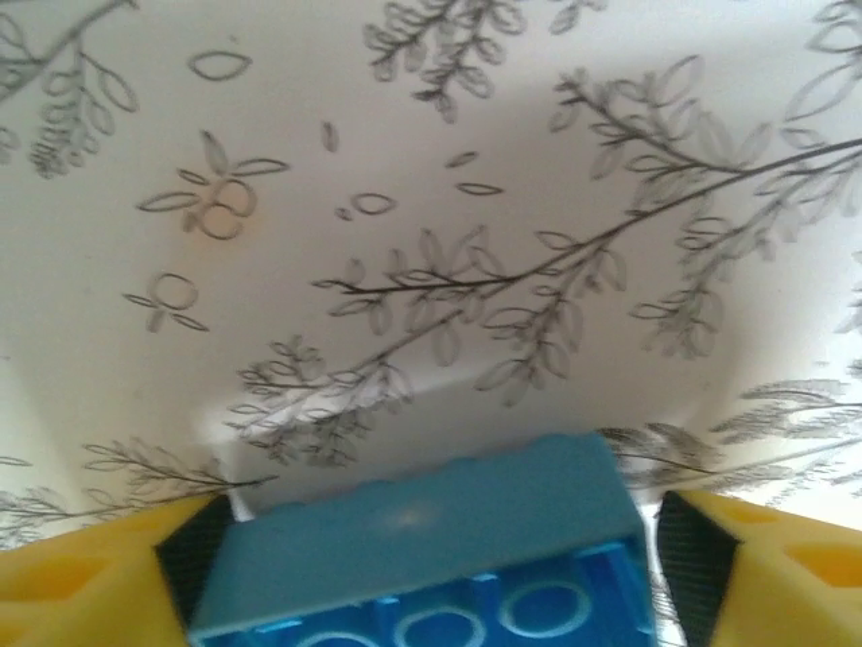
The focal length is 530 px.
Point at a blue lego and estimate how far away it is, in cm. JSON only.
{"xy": [516, 549], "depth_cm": 6.6}
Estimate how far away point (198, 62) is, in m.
0.060
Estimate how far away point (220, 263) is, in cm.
7.1
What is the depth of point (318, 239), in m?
0.071
